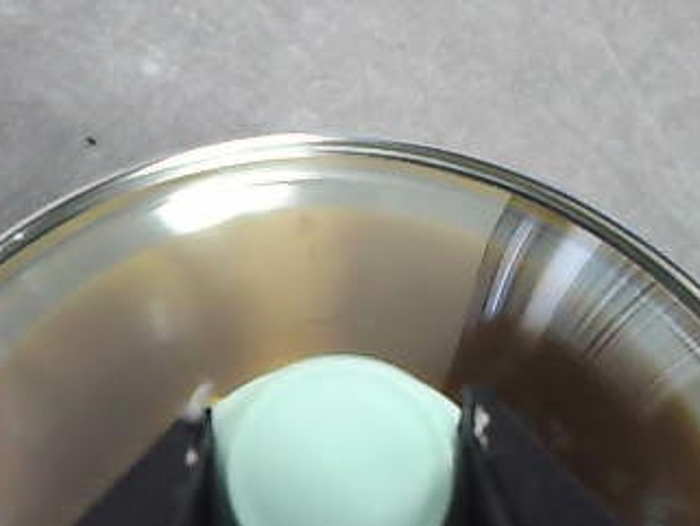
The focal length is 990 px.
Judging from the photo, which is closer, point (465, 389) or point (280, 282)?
point (465, 389)

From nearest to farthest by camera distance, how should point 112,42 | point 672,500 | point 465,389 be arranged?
point 465,389, point 672,500, point 112,42

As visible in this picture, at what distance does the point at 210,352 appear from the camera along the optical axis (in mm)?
161

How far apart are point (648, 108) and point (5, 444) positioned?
0.928ft

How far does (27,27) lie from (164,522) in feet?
1.056

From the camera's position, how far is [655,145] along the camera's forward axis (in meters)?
0.359

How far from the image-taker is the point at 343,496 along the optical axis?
0.105m

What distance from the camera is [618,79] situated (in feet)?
1.223

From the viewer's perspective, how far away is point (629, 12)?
38.8 centimetres

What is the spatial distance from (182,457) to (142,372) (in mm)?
54

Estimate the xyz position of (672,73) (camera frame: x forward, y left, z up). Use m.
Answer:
(0.375, -0.123, 0.072)

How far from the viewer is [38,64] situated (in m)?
0.367

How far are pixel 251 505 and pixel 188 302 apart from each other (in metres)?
0.062

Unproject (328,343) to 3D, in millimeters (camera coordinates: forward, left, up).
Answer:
(168, 4, -14)

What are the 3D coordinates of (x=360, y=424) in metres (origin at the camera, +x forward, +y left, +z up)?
(0.109, -0.001, -0.017)

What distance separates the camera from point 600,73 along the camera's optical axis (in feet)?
1.228

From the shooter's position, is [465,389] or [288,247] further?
[288,247]

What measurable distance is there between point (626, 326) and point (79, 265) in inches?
3.49

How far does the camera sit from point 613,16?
38.7cm

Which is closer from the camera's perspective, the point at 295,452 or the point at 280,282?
the point at 295,452

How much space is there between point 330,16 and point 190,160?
230mm

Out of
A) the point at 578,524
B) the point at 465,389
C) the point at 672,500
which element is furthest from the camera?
the point at 672,500

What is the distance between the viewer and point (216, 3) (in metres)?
0.384
